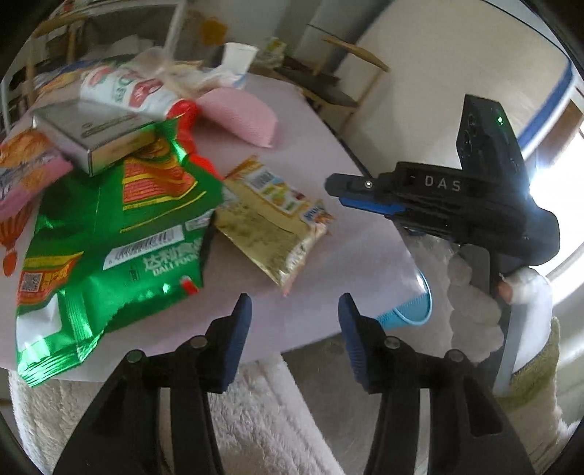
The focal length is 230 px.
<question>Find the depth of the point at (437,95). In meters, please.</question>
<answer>The depth is 0.881 m.</answer>
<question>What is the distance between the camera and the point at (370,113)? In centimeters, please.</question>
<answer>I'd say 128.1 cm.</answer>
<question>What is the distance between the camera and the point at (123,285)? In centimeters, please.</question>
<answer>The camera is 7.1 cm from the point at (123,285).</answer>
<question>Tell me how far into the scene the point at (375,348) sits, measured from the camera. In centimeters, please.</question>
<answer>7.1 cm from the camera.</answer>
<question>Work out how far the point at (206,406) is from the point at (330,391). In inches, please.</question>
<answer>About 26.5 in apart.</answer>
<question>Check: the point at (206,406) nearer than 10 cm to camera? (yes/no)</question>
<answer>Yes</answer>
